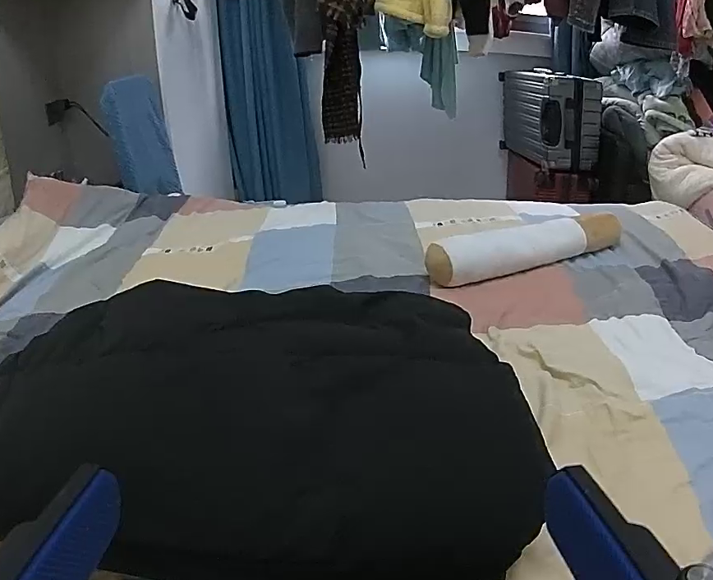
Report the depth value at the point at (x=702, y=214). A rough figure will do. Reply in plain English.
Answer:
That's 152 cm.
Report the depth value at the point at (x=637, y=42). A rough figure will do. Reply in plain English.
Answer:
That's 143 cm.
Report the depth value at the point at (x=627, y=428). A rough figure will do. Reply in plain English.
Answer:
That's 48 cm.
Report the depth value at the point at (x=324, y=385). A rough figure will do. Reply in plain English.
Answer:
That's 36 cm.
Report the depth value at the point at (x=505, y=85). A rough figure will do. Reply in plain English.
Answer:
That's 226 cm.
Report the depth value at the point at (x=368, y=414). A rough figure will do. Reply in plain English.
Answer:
That's 34 cm.
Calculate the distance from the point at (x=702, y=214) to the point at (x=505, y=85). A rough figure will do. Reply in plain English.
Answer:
They're about 116 cm apart.
